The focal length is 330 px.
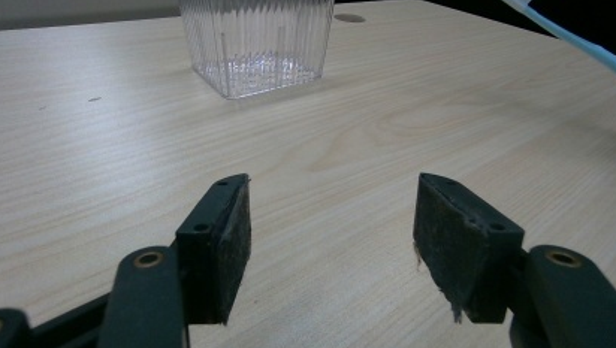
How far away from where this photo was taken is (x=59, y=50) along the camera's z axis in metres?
0.31

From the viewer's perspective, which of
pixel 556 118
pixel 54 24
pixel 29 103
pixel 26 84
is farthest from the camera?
pixel 54 24

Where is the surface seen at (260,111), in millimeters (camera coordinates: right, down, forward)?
(-36, -48, 250)

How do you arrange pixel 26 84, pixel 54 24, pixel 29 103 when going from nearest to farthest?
pixel 29 103 → pixel 26 84 → pixel 54 24

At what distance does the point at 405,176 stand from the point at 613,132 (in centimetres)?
21.4

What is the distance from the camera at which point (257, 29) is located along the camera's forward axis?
236mm

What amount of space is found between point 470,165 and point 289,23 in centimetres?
16.9

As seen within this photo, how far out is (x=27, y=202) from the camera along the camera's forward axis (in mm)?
160

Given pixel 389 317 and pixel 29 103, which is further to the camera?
pixel 29 103

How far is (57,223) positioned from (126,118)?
0.10 metres

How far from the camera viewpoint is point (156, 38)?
0.36 m

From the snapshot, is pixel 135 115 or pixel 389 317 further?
pixel 135 115

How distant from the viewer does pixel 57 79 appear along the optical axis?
263 millimetres

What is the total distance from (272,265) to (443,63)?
0.33 m

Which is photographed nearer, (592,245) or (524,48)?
(592,245)

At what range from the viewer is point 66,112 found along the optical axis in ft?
0.74

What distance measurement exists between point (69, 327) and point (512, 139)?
284 mm

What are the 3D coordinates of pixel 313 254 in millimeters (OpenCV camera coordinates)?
(2, 38, 152)

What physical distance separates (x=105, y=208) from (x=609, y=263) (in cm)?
25.6

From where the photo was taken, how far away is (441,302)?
0.14 m

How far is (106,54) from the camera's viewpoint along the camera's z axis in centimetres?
31.3

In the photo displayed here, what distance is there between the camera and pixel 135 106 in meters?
0.24

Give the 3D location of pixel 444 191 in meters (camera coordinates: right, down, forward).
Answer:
(0.037, 0.005, 0.087)
